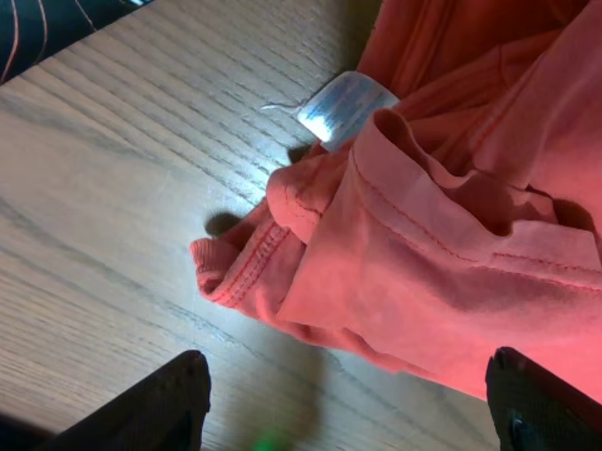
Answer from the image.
Q: Lining up with the red cloth at (519, 221) — what's the left/right and up/down move for the gripper? (in cm) Number only. Count right and up as positive.
A: 5.3, 1.9
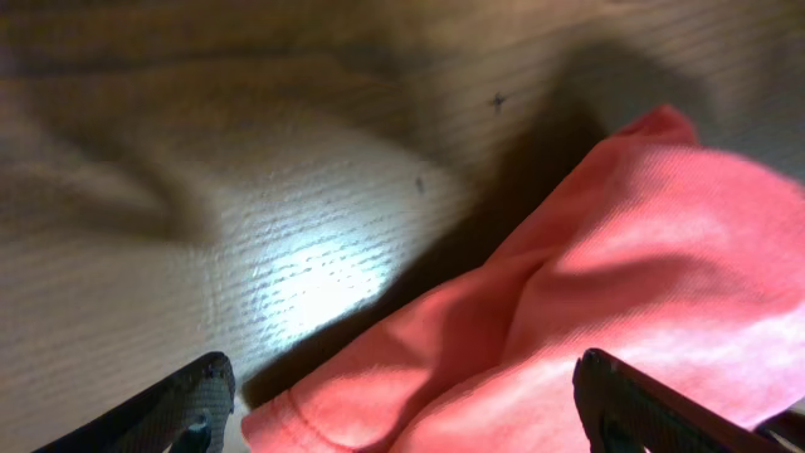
Q: Lining up with the red cloth at (647, 271) — what's the left/right and up/down move for the gripper? (in cm) Number only. Count right and up as positive.
A: 7.7, 0.3
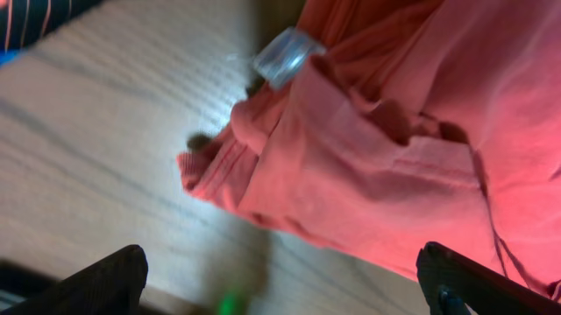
Q: Lining up with the red cloth at (392, 157) — what's the left/right and up/down move for the gripper? (in cm) Number only. Count right and up as positive.
A: 4.5, 2.2
